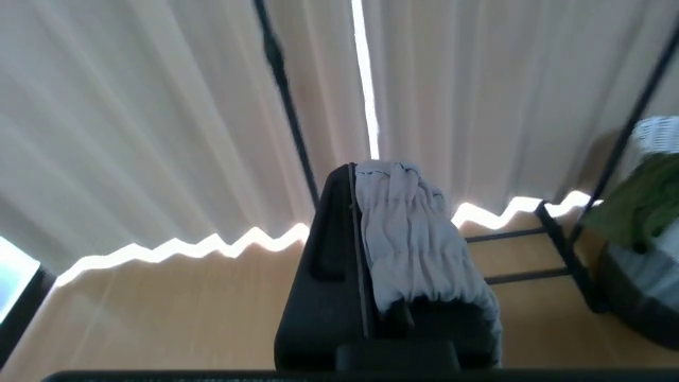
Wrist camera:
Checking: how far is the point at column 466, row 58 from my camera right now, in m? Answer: 0.83
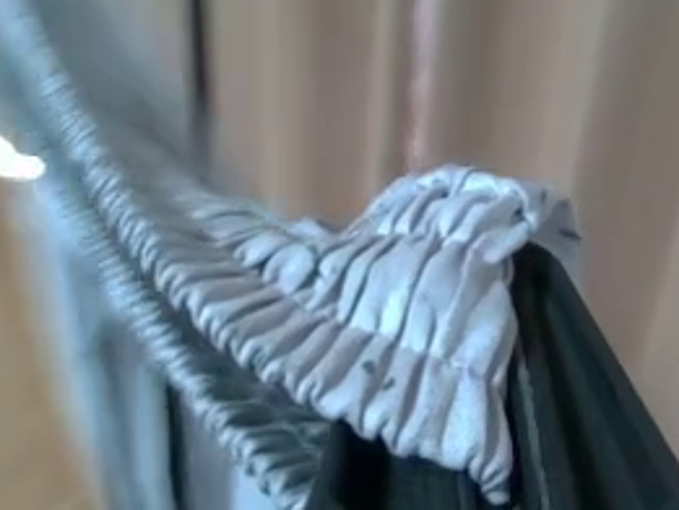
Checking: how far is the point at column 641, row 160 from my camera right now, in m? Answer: 0.74
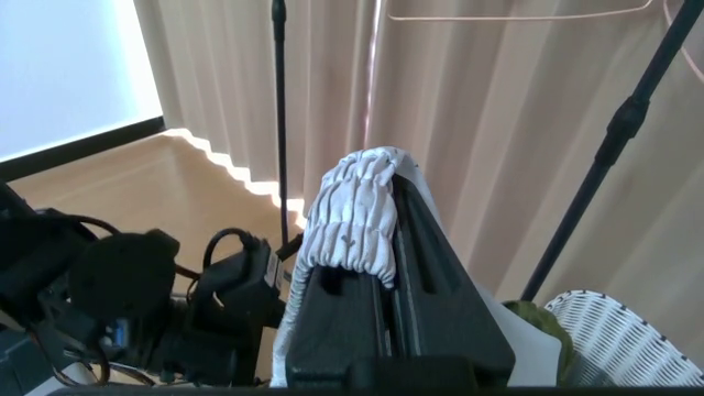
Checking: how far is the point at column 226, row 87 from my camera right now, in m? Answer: 1.28
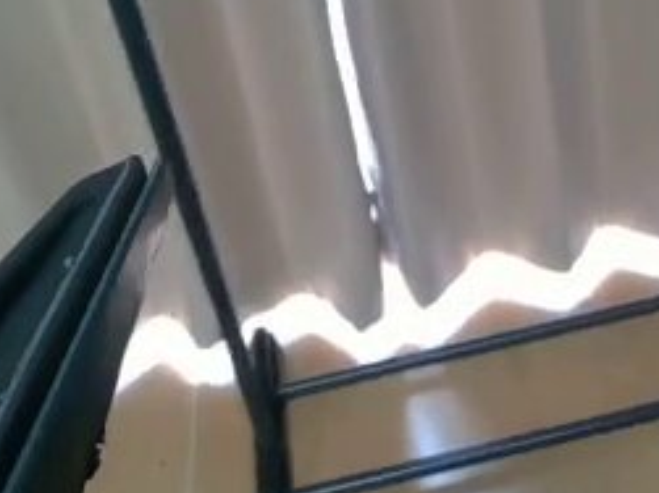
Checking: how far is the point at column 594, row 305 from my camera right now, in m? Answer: 1.08
